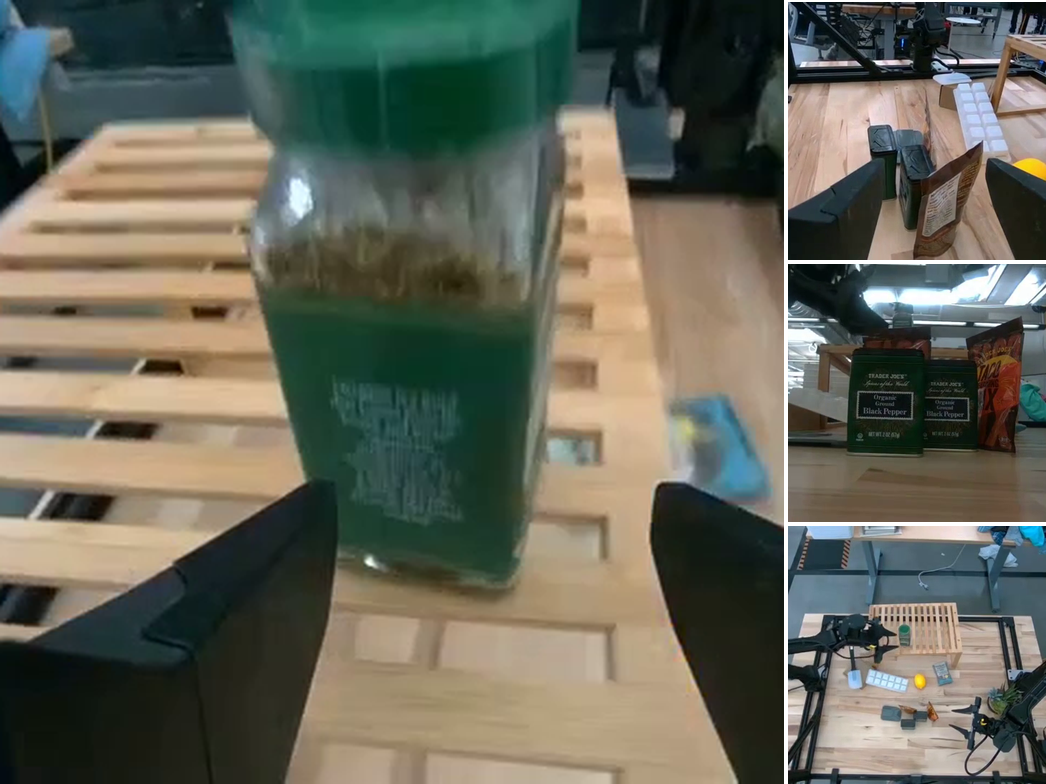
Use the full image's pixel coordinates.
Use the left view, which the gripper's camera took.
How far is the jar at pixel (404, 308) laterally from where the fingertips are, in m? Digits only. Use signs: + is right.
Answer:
-0.012
